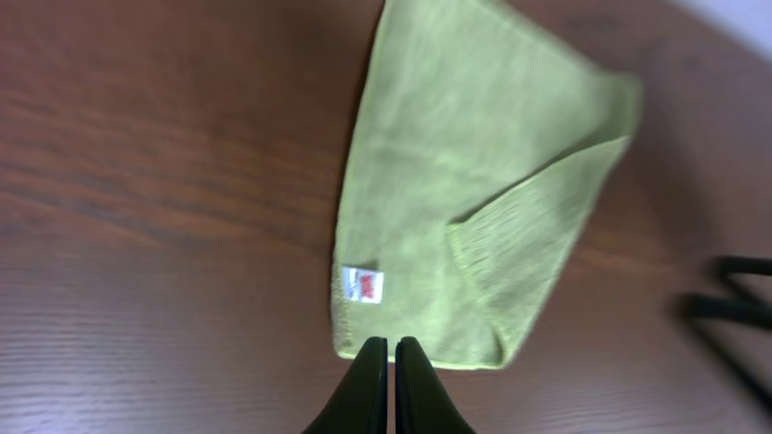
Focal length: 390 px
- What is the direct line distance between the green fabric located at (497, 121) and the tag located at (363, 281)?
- 187 millimeters.
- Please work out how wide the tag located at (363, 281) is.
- 30 millimeters.
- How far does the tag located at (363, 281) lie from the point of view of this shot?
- 281 millimeters.
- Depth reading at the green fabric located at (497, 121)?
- 348 millimeters.
